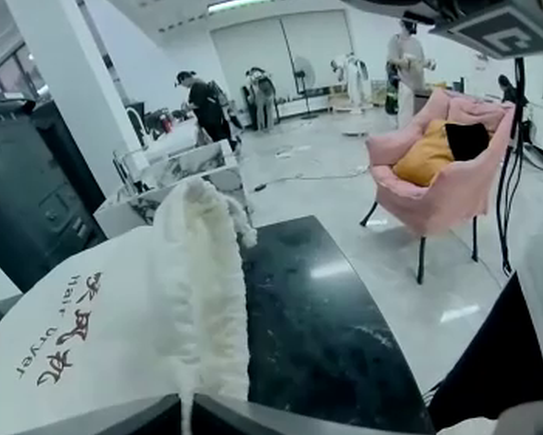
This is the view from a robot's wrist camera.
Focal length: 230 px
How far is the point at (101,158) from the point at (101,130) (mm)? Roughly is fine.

139 mm

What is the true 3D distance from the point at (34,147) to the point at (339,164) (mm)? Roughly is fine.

2654 mm

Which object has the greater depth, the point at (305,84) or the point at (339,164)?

the point at (305,84)

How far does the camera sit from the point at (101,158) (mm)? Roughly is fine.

966 mm

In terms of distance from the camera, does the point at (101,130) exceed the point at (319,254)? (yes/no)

yes

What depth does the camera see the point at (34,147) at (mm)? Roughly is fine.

634 mm

